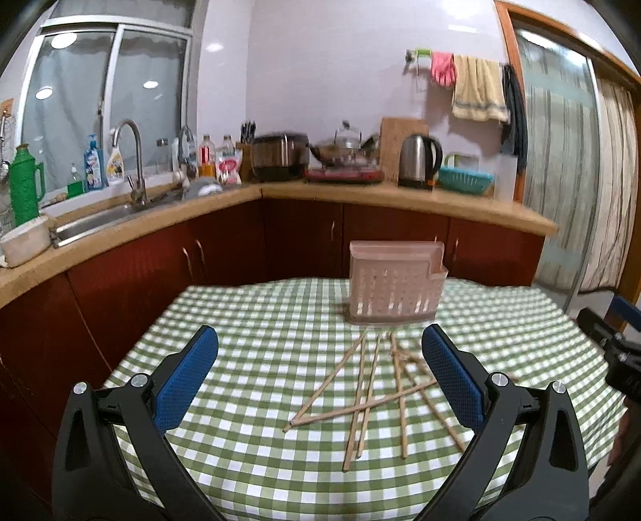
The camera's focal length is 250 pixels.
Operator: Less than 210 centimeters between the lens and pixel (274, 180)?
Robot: Yes.
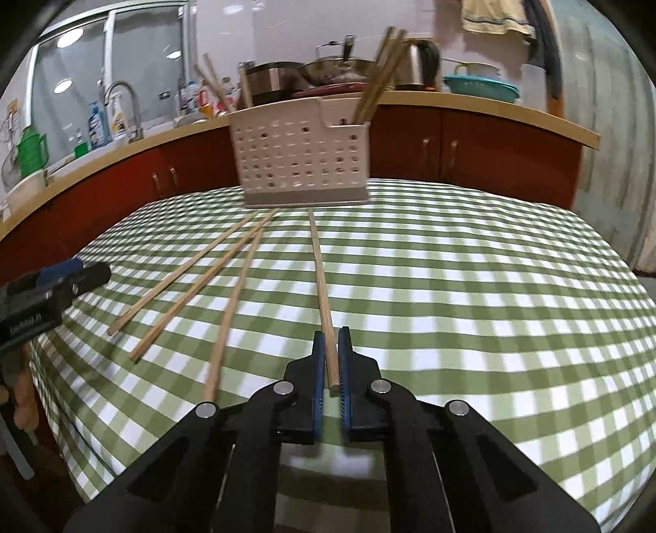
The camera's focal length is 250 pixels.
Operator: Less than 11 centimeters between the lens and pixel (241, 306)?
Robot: No.
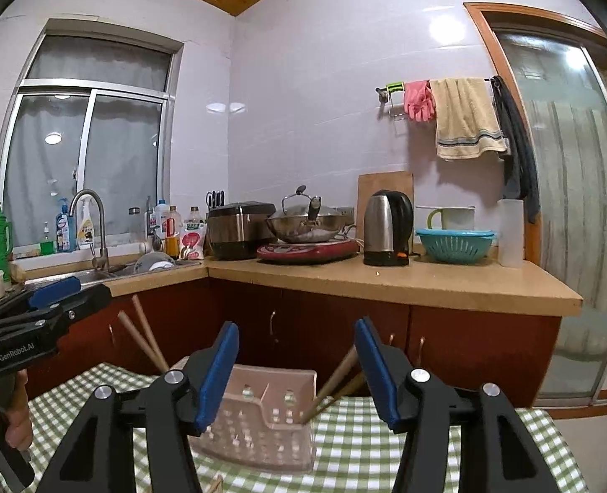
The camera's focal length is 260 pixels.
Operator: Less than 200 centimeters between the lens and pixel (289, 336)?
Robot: Yes.
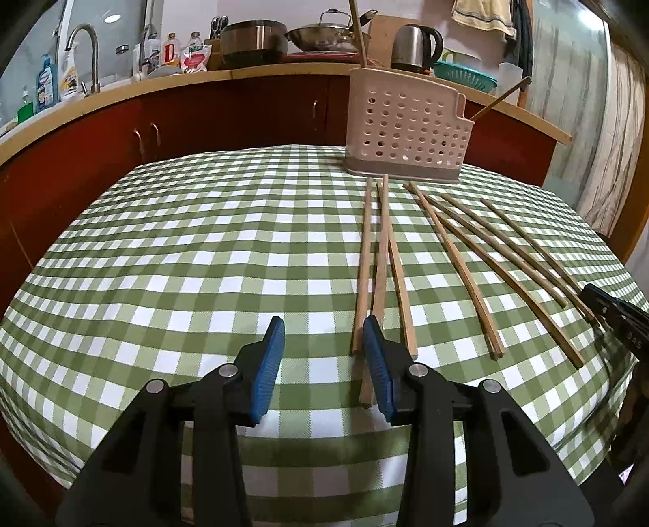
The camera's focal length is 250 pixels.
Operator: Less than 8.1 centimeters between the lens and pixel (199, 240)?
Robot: No.
